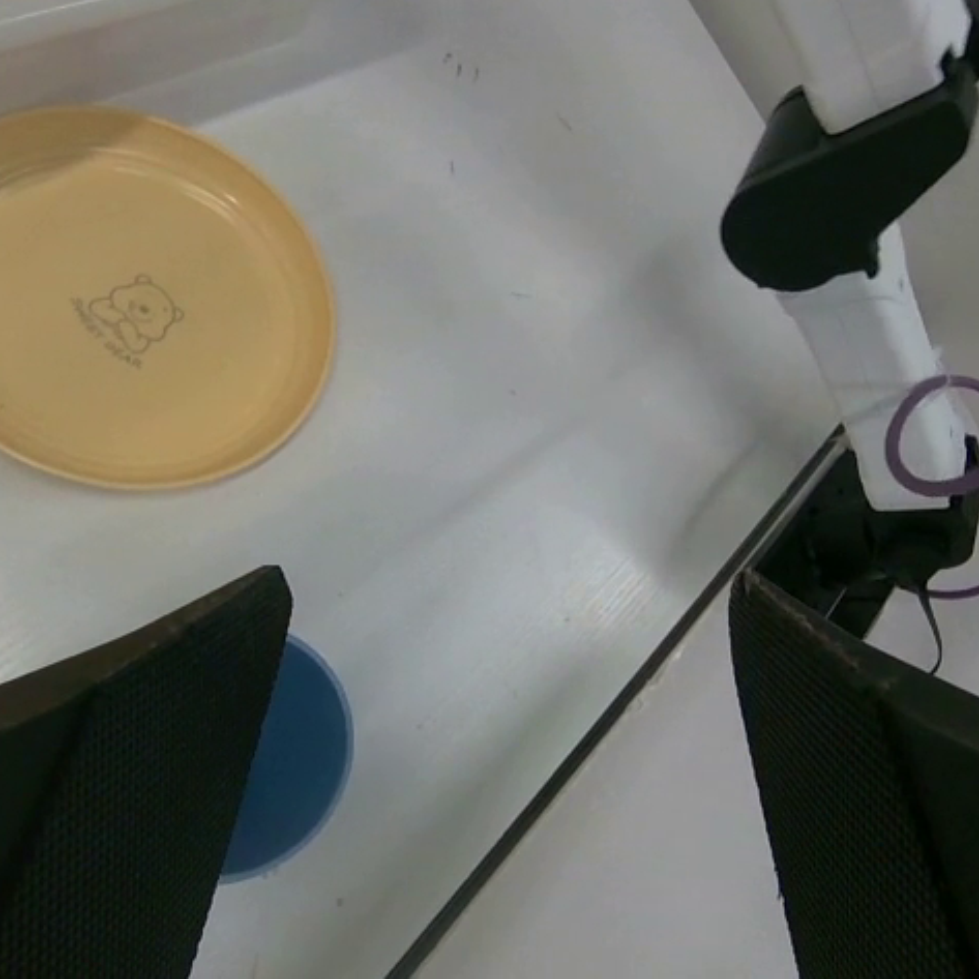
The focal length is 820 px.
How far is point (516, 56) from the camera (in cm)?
59.8
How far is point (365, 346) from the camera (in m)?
0.478
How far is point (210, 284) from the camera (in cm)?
43.4
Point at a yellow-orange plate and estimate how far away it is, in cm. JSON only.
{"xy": [110, 297], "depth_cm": 40.6}
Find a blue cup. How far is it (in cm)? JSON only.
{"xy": [303, 752], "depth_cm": 31.2}
